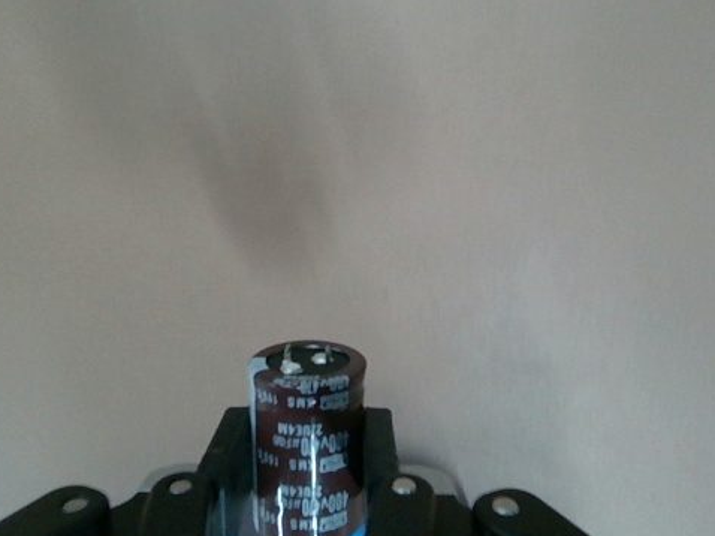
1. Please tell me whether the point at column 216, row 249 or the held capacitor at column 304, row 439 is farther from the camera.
The point at column 216, row 249 is further.
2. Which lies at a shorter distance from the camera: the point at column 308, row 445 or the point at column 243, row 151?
The point at column 308, row 445 is closest.
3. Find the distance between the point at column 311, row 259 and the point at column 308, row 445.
Roughly 0.12m in a straight line.
